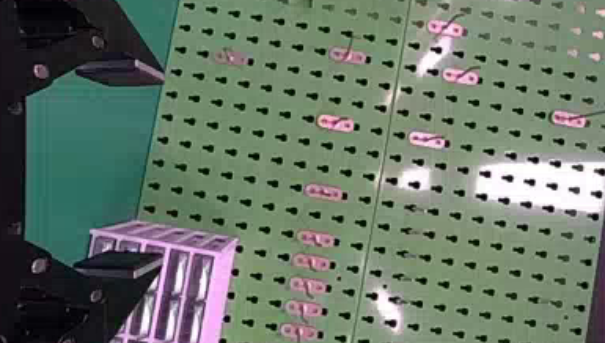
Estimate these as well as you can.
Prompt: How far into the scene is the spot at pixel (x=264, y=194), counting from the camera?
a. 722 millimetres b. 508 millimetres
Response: a

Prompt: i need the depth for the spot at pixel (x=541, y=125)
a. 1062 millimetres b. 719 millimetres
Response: b

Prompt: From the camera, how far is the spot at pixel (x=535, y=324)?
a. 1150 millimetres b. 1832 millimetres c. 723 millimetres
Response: c

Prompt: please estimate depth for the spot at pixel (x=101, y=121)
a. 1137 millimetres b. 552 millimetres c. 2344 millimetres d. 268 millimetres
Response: b

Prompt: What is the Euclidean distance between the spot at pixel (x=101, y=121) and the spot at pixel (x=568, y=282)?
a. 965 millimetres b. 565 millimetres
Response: a

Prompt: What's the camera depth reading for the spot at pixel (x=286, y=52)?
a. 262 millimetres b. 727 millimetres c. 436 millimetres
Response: b

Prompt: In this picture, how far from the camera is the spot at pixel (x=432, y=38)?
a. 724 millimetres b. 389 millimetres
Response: a

